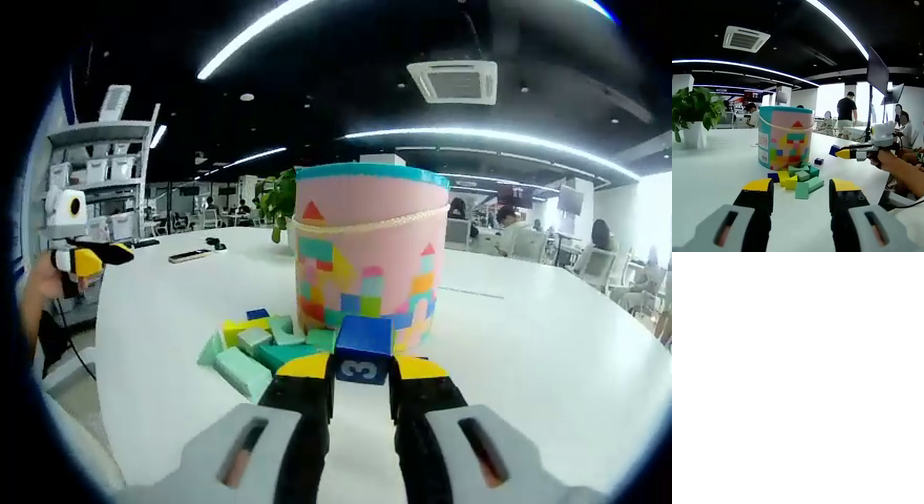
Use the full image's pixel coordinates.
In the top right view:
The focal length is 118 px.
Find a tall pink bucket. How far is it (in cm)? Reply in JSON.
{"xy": [785, 137], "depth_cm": 34.5}
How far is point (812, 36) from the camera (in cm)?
219.9
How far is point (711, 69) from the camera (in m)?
3.543
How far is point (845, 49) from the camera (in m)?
2.563
